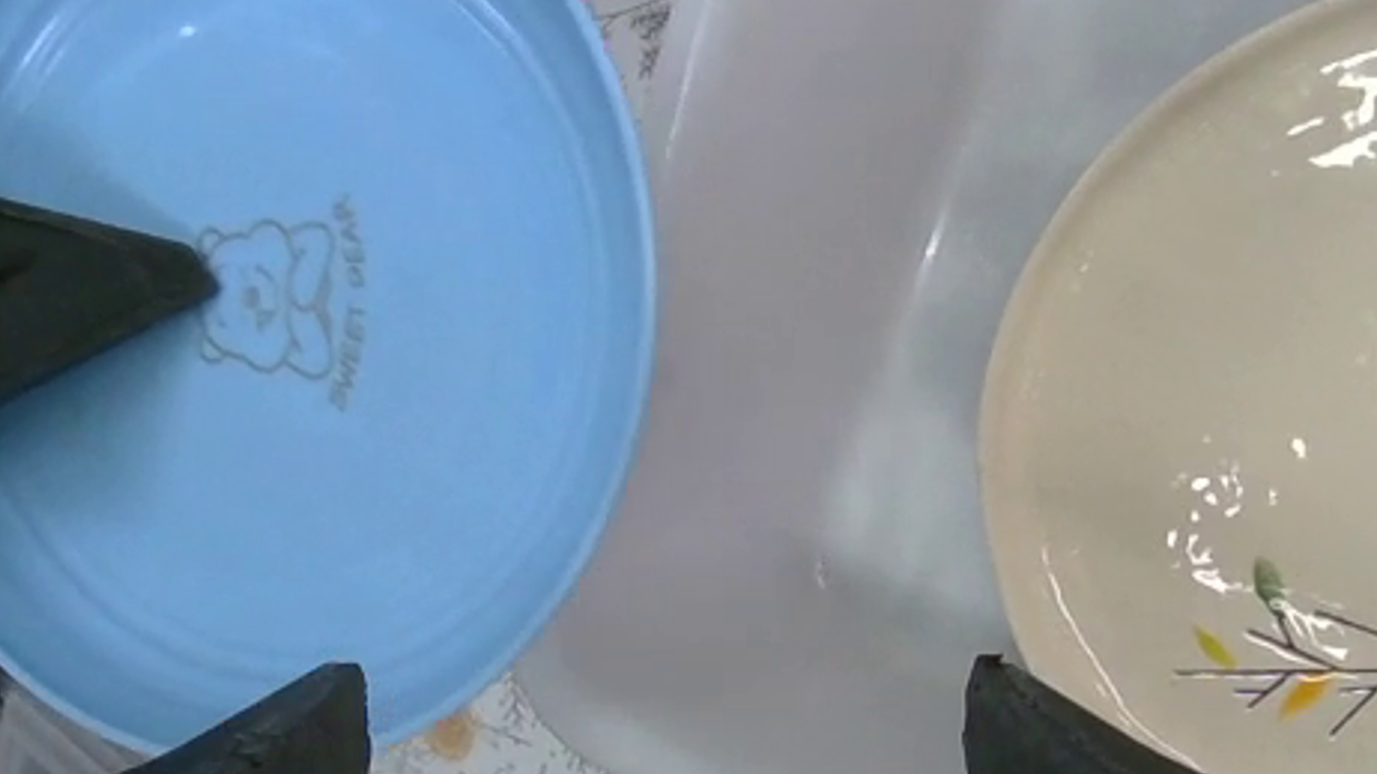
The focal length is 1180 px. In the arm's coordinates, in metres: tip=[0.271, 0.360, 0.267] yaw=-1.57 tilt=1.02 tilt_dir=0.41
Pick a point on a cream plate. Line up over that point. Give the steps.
Cream plate: pixel (1309, 401)
Going straight down, the gripper lands at: (1047, 631)
Error right in the image ≈ 0.058 m
Error up in the image ≈ 0.053 m
Image right, in the arm's axes = (cos(yaw), sin(yaw)) = (cos(-1.57), sin(-1.57)) = (0.001, -1.000)
Image up, in the arm's axes = (-sin(yaw), cos(yaw)) = (1.000, 0.001)
Move = error right × image right + error up × image up = 0.058 × (0.001, -1.000) + 0.053 × (1.000, 0.001) = (0.053, -0.058) m
Target = tip + move = (0.271, 0.360) + (0.053, -0.058) = (0.324, 0.302) m
Length of the move = √(0.053² + (-0.058)²) = 0.079 m
Lined up to begin with (within 0.02 m)? 0.079 ≥ 0.02, so no
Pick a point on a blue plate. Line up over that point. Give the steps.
Blue plate: pixel (273, 37)
Going straight down, the gripper lands at: (1047, 631)
Error right in the image ≈ -0.124 m
Error up in the image ≈ 0.129 m
Image right, in the arm's axes = (cos(yaw), sin(yaw)) = (cos(-1.57), sin(-1.57)) = (0.001, -1.000)
Image up, in the arm's axes = (-sin(yaw), cos(yaw)) = (1.000, 0.001)
Move = error right × image right + error up × image up = -0.124 × (0.001, -1.000) + 0.129 × (1.000, 0.001) = (0.129, 0.124) m
Target = tip + move = (0.271, 0.360) + (0.129, 0.124) = (0.400, 0.484) m
Length of the move = √(0.129² + 0.124²) = 0.179 m
Lined up to begin with (within 0.02 m)? 0.179 ≥ 0.02, so no
